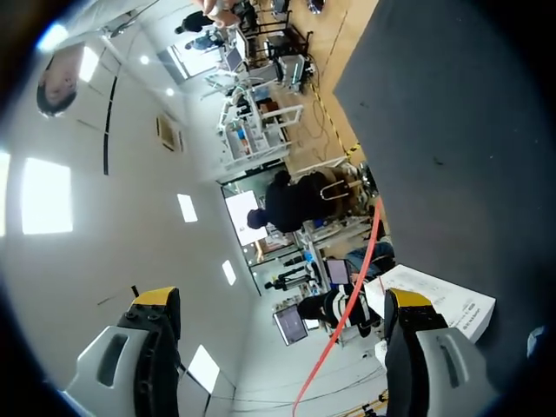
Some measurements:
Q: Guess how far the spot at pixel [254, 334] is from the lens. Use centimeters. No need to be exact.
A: 377 cm
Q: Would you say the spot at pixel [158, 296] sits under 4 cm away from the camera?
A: No
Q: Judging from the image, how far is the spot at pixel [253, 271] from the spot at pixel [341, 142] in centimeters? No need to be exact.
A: 513 cm
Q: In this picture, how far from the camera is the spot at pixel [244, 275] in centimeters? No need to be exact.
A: 571 cm
